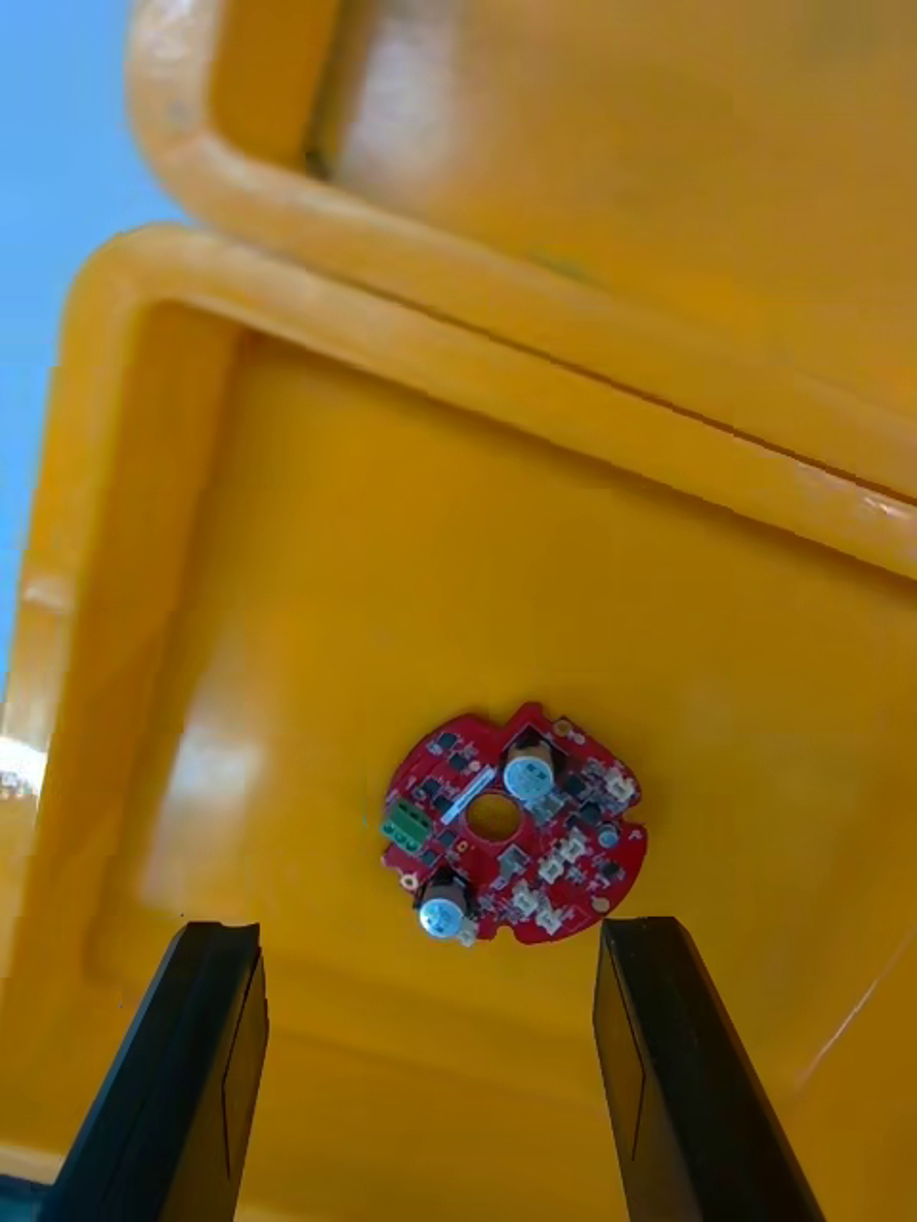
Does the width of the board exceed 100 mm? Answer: No
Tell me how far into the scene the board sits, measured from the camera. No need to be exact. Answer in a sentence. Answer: The depth is 269 mm.
